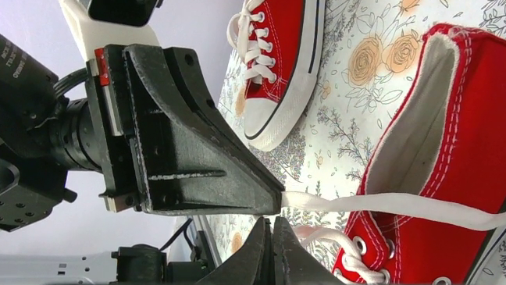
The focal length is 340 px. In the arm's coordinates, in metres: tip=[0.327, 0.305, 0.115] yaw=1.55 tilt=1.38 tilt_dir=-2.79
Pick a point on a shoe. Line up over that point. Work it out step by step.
Shoe: pixel (275, 29)
Where the gripper would land: (356, 229)
Offset right in the picture ≈ -0.110 m
Offset up in the picture ≈ 0.211 m
Picture right, in the arm's axes = (cos(yaw), sin(yaw)) = (cos(1.55), sin(1.55)) = (0.021, 1.000)
Picture up, in the arm's axes = (-sin(yaw), cos(yaw)) = (-1.000, 0.021)
Move = offset right × picture right + offset up × picture up = -0.110 × (0.021, 1.000) + 0.211 × (-1.000, 0.021) = (-0.213, -0.106) m
Goal = tip + move = (0.327, 0.305) + (-0.213, -0.106) = (0.114, 0.199) m
Length of the move = √((-0.213)² + (-0.106)²) = 0.238 m
Lined up to begin with (within 0.02 m)? 0.238 ≥ 0.02, so no
